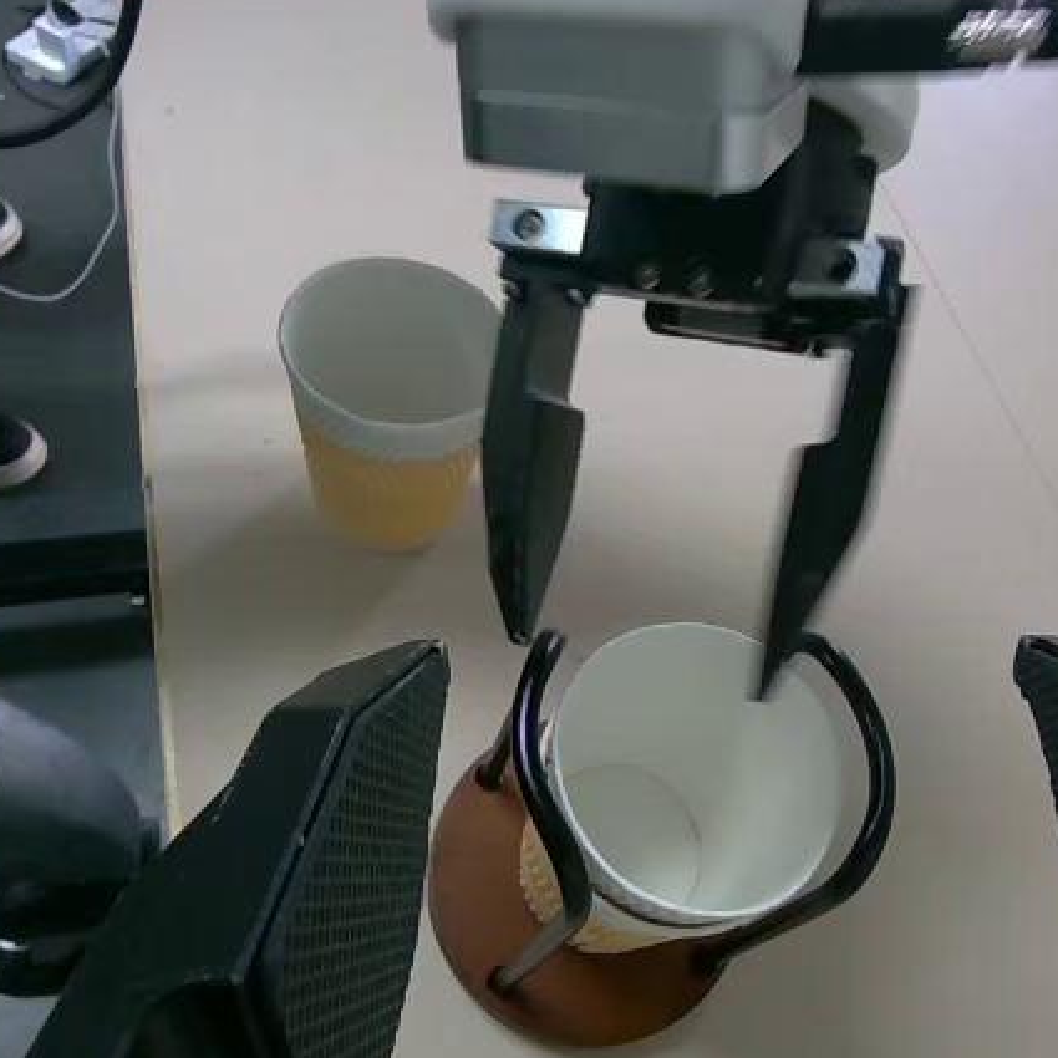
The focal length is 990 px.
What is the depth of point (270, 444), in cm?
37.0
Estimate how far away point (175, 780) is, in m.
0.30
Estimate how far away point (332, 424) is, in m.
0.29
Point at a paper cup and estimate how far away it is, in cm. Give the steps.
Pixel: (384, 342)
Endpoints: (354, 535), (400, 260)
Apparent span = sqrt((400 - 354)**2 + (535 - 260)**2) = 279 px
Actual span ~ 9.5 cm
Depth = focal length * actual span / apparent span = 990 * 9.5 / 279 = 33.7 cm
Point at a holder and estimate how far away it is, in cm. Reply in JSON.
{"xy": [568, 997], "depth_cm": 30.0}
